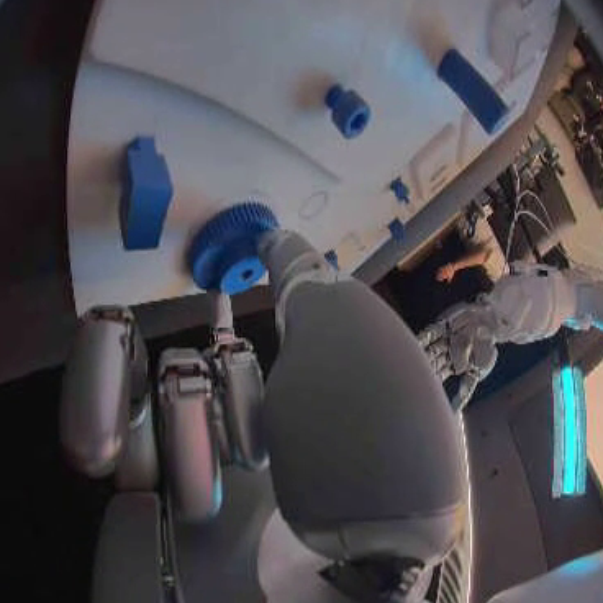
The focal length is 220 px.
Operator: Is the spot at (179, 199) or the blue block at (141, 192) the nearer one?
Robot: the blue block at (141, 192)
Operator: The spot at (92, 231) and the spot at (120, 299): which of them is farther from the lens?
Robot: the spot at (120, 299)
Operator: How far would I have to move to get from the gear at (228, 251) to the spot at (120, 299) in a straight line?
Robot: 75 mm
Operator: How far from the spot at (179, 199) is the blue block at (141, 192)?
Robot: 42 mm
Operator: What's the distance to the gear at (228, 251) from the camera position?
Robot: 117 mm
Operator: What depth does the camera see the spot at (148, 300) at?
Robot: 128 mm
